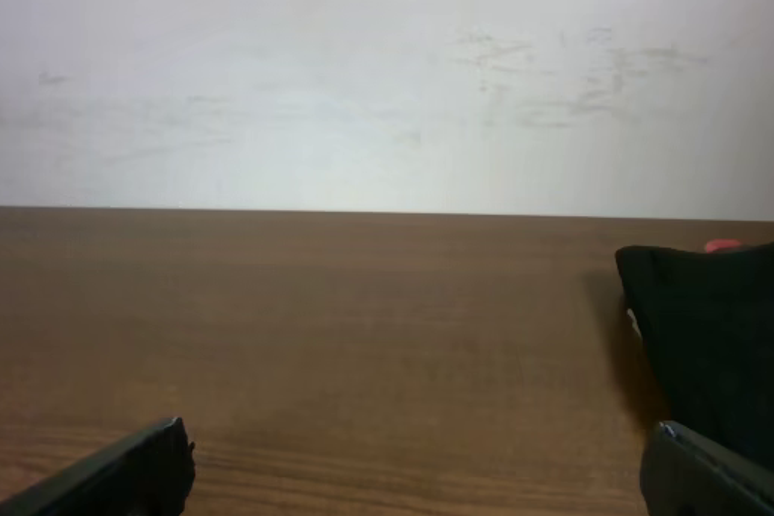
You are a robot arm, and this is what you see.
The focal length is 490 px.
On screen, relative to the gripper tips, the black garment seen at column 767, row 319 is higher.
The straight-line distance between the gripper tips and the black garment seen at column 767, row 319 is 0.383 m.
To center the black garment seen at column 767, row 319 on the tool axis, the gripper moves 0.267 m to the right and 0.118 m down.
